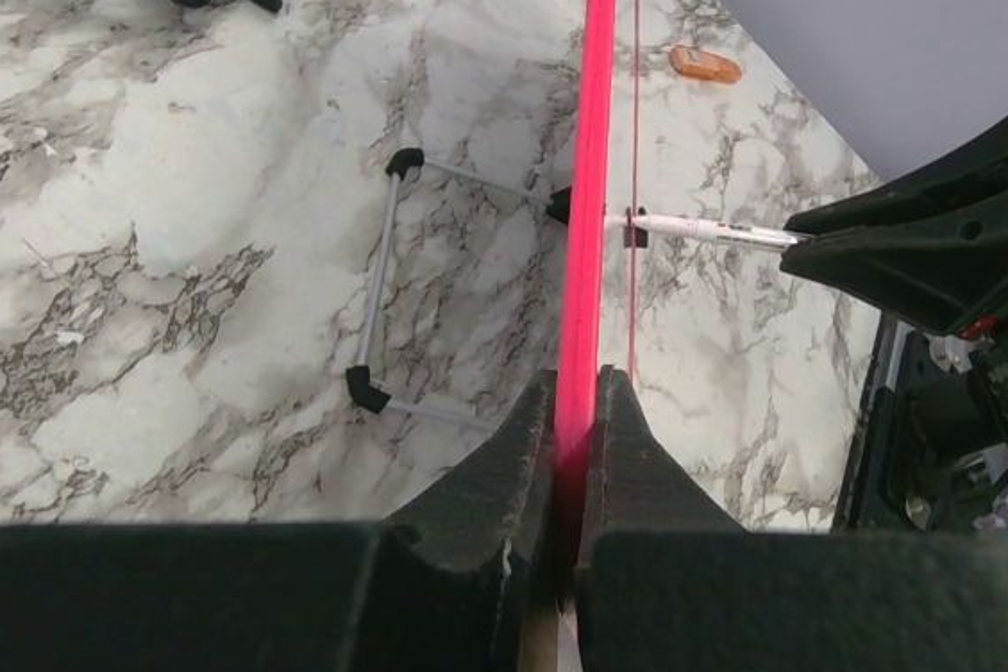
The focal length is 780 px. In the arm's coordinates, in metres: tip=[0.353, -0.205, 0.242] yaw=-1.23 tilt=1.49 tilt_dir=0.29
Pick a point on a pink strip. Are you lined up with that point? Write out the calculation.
Pink strip: at (587, 204)
Where the gripper would land if lowered vertically: (268, 606)
Error right in the picture ≈ -0.019 m (measured in the arm's xy plane; from this camera angle, the point appears right of the landing spot)
Error up in the picture ≈ 0.016 m
Picture right, in the arm's axes = (cos(yaw), sin(yaw)) = (cos(-1.23), sin(-1.23)) = (0.334, -0.942)
Picture up, in the arm's axes = (-sin(yaw), cos(yaw)) = (0.942, 0.334)
Move = error right × picture right + error up × picture up = -0.019 × (0.334, -0.942) + 0.016 × (0.942, 0.334) = (0.009, 0.023) m
Target = tip + move = (0.353, -0.205) + (0.009, 0.023) = (0.362, -0.182) m
Distance to move = √(0.009² + 0.023²) = 0.025 m
Lined up (within 0.02 m)? 0.025 ≥ 0.02, so no
